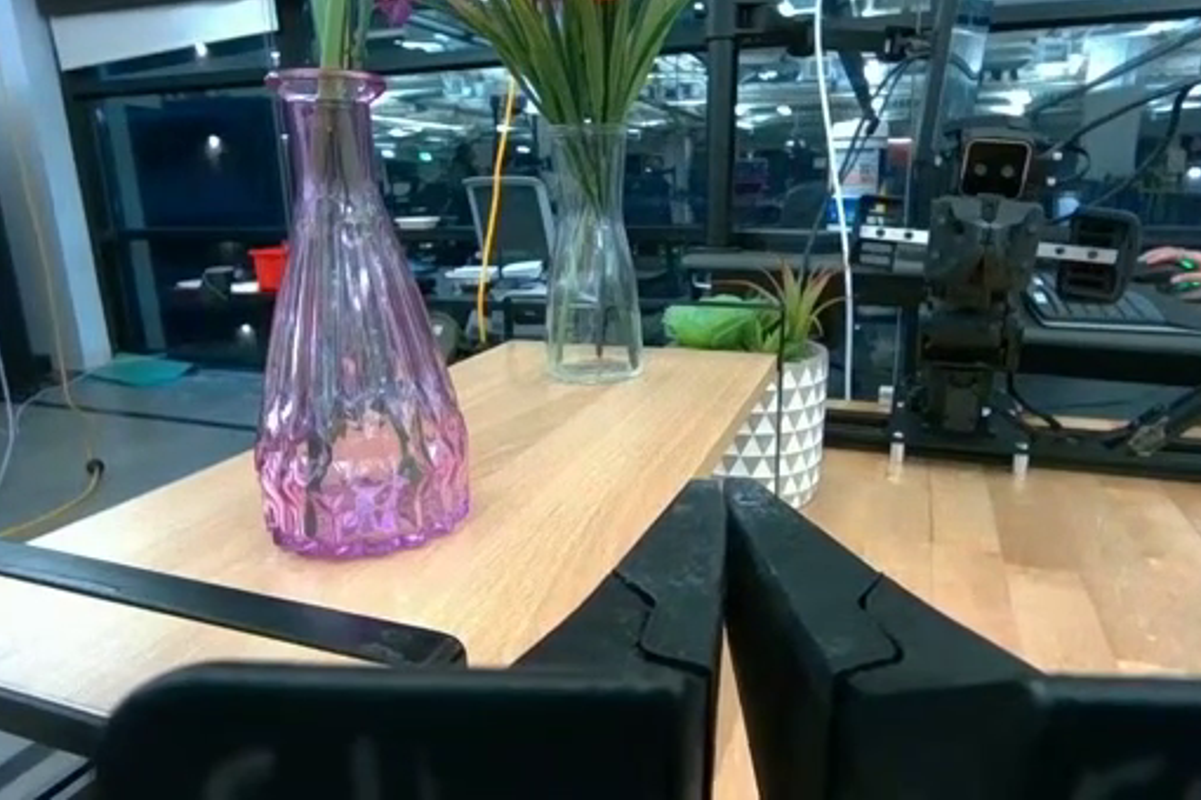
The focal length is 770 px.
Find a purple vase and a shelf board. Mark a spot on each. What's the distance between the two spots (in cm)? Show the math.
Purple vase: pixel (356, 328), depth ≈ 23.1 cm
Shelf board: pixel (476, 507), depth ≈ 28.3 cm
Gap in the image plane ≈ 6.8 cm
Depth gap = 28.3 − 23.1 = 5.2 cm
Straight-line distance = √(gap in the image plane² + depth gap²) = √(6.8² + 5.2²) = 8.6 cm
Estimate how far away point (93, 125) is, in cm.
372.9
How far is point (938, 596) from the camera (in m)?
0.494
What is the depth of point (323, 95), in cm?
21.8
